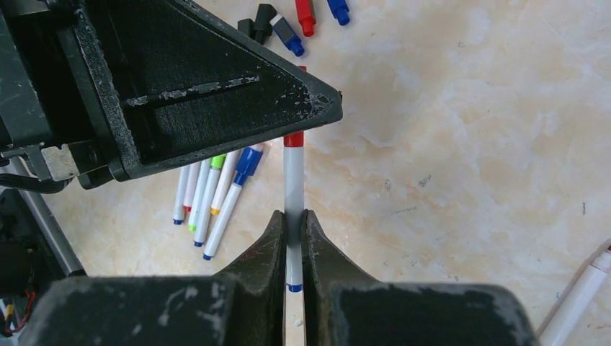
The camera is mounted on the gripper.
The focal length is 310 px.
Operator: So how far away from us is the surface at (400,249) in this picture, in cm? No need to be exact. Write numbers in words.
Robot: twenty-two centimetres
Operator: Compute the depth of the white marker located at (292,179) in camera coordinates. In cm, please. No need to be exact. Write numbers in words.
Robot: fourteen centimetres
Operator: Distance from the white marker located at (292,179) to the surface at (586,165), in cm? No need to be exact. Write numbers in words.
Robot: eighteen centimetres
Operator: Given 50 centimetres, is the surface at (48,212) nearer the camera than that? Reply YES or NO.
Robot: YES
